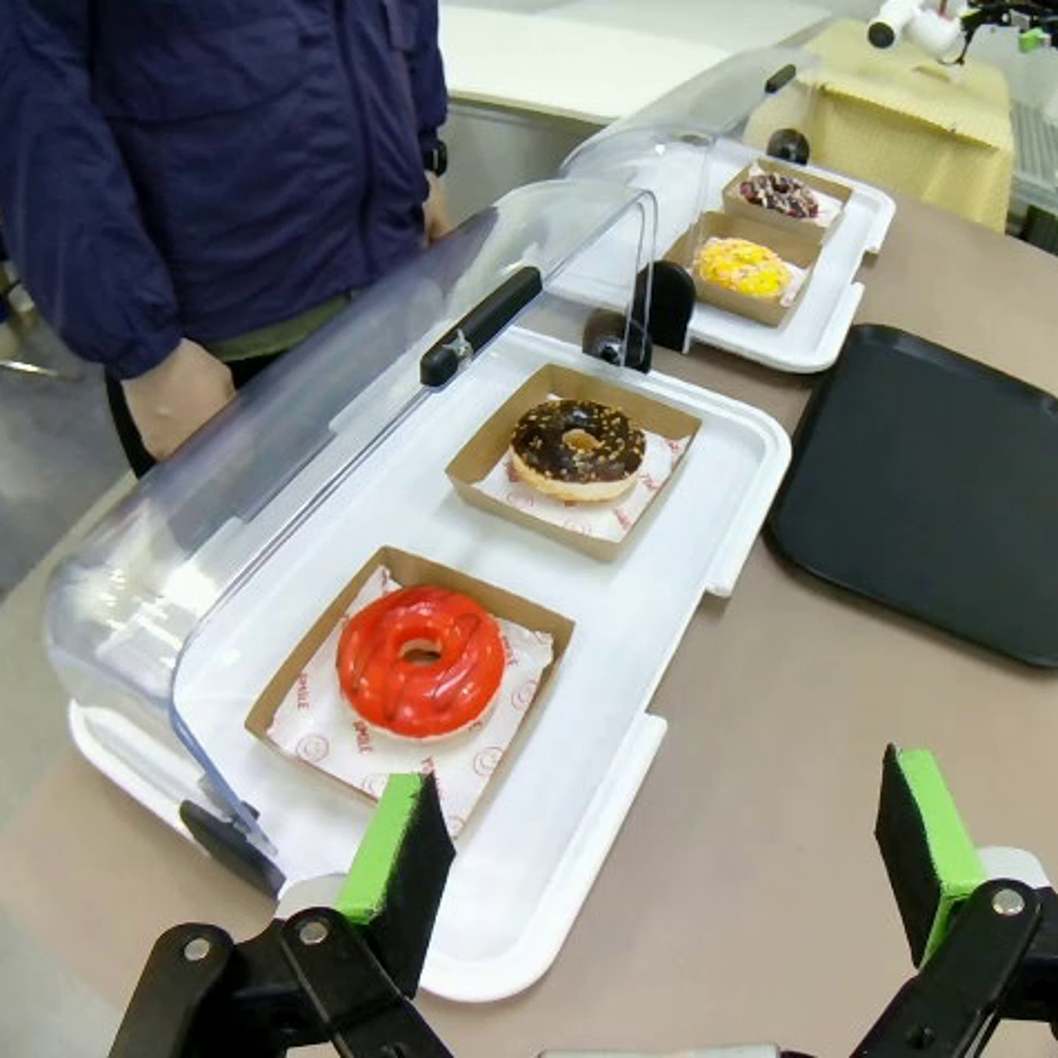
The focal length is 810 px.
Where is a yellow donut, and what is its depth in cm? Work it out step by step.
Location: (741, 267)
Edge pixels: (699, 251), (789, 282)
Size in the image = √((789 − 699)² + (282 − 251)²) = 95 px
Physical size ≈ 9.2 cm
Depth = focal length × physical size / size in the image = 810 × 9.2 / 95 = 78.4 cm
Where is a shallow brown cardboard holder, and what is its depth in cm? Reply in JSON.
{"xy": [559, 381], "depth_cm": 60.4}
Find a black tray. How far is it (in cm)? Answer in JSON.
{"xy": [939, 490], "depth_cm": 60.3}
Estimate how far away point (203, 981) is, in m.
0.081
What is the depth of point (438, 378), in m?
0.326
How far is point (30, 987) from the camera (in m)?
0.955
